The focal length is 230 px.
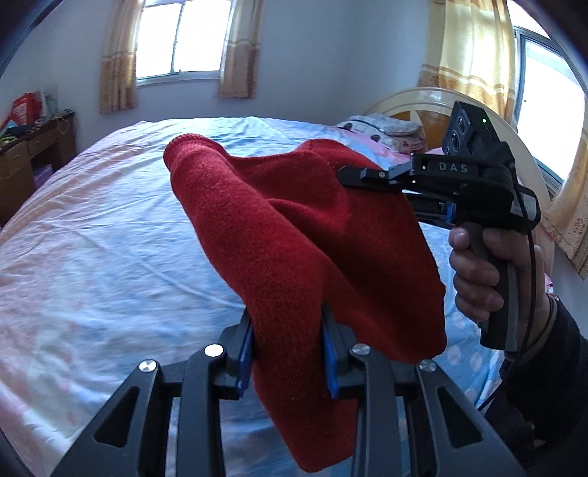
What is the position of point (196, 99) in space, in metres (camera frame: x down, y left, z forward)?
(-1.353, 0.811, 1.578)

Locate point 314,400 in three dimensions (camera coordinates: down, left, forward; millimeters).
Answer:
(68, -13, 84)

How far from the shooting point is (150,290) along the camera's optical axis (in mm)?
196

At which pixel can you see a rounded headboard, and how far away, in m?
(415, 102), 1.092 m

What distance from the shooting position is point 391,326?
14.8 cm

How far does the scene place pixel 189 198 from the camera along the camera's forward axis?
0.12m

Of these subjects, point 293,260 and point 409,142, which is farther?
point 409,142

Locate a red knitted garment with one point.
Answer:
(294, 235)

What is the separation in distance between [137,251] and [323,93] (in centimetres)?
235.4

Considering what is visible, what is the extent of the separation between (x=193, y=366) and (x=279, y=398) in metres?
0.04

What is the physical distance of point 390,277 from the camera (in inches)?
5.78

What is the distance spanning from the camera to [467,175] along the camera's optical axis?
0.10 m

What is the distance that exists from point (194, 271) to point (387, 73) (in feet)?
6.59

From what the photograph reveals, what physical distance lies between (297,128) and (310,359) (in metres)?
1.15

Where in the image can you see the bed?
(92,239)

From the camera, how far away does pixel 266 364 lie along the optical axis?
0.09 meters

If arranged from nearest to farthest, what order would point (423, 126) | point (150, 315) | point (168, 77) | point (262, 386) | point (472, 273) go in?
1. point (262, 386)
2. point (472, 273)
3. point (150, 315)
4. point (423, 126)
5. point (168, 77)

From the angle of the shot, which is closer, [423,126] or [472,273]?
[472,273]

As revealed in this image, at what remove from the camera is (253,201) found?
111mm

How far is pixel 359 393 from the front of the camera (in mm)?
62
